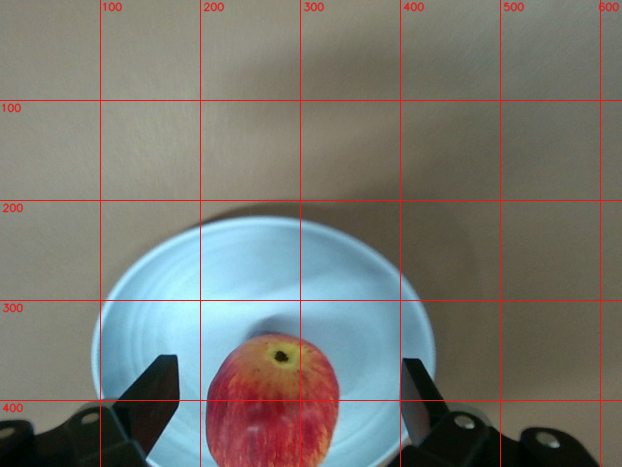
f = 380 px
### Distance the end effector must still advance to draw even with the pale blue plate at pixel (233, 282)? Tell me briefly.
Approximately 59 mm.

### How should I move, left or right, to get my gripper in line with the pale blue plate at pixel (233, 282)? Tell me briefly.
The pale blue plate at pixel (233, 282)? left.

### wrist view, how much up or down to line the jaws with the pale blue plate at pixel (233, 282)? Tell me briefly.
About 31 mm up.

